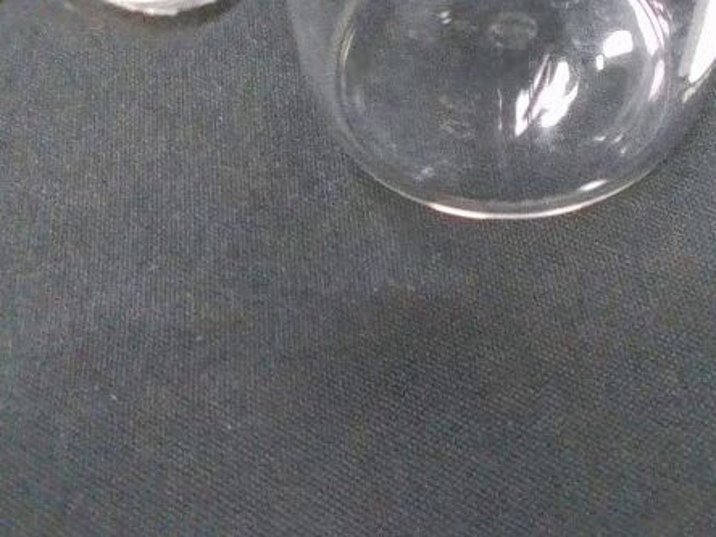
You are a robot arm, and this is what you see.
Where along the depth axis is pixel [334, 349], counting from the camera (centimetres)? Round it.
Answer: approximately 15 cm
Calculate the distance from pixel [334, 349] to pixel [444, 531]. Measure in centimetres. Round it.
Answer: approximately 3 cm
Find the depth of pixel [444, 531]. Measure in centimetres. Round it.
Answer: approximately 13 cm
is the camera less than 30 cm away from pixel [226, 284]
Yes or no?
Answer: yes
Calculate the distance from pixel [13, 284] to pixel [226, 284]. Measure in centimetres. Round it.
Answer: approximately 3 cm
What distance is pixel [197, 437] from the camera at (centimetres)? Round it.
Answer: approximately 14 cm
